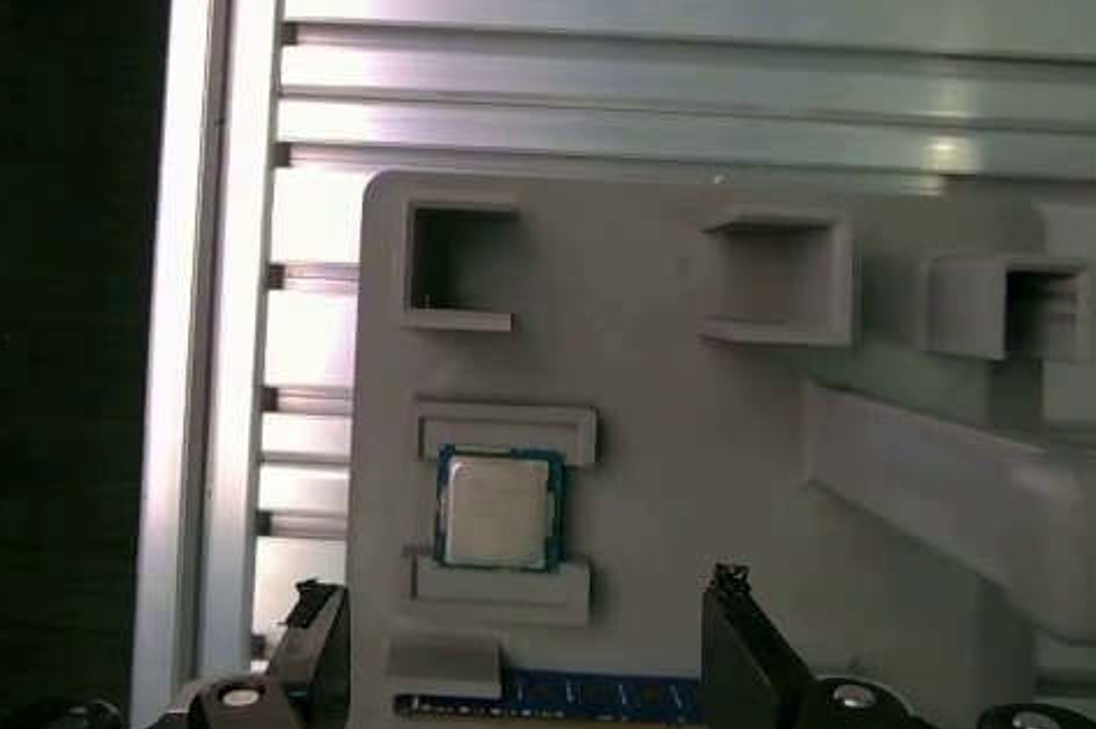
How broad is the small square cpu in mm? Return JSON. -> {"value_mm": 37}
How far does the camera sit from the small square cpu in mm? Return JSON. -> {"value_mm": 275}
